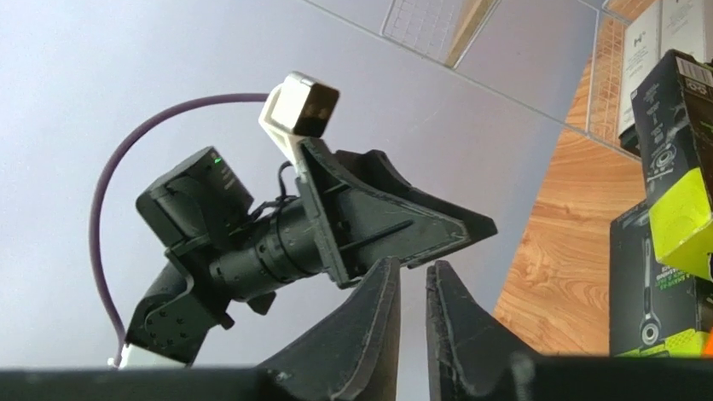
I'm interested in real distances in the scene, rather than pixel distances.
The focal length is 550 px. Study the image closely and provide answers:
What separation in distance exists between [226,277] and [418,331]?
50.6 cm

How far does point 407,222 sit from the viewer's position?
1.131 feet

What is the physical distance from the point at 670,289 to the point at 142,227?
2.292 feet

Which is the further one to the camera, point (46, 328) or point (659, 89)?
point (46, 328)

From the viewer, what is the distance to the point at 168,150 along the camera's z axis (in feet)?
2.703

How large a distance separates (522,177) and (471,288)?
19.8cm

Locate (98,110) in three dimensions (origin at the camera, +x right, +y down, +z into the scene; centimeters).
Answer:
(-35.7, -12.6, 80.8)

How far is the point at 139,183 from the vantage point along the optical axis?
82.4 cm

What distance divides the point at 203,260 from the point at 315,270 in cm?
9.0

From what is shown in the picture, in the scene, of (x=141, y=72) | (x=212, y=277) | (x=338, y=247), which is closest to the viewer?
(x=338, y=247)

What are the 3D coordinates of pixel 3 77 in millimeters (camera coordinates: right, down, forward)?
(-472, -166, 790)

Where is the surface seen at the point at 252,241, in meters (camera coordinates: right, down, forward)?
(-0.077, 0.031, 0.421)

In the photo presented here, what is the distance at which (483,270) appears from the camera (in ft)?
2.817

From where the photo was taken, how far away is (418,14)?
0.761 metres

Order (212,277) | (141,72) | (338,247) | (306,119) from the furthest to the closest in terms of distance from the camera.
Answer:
(141,72) > (212,277) > (306,119) > (338,247)

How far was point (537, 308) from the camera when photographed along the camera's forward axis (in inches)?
27.05

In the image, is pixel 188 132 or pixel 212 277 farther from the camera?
pixel 188 132

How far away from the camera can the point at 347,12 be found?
0.828m

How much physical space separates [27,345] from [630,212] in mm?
815

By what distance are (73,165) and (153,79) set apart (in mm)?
163

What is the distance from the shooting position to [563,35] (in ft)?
2.834

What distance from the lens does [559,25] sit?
2.831 ft

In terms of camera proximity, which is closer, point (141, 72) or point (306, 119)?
point (306, 119)
